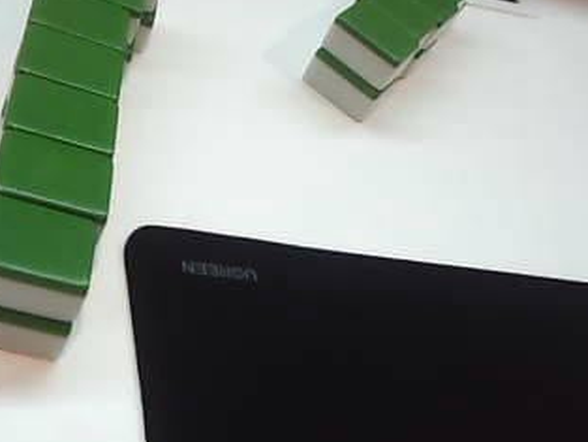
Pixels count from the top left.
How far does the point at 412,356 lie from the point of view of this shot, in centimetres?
I'd say 39 cm.
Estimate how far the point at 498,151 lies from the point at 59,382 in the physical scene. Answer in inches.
About 13 in.
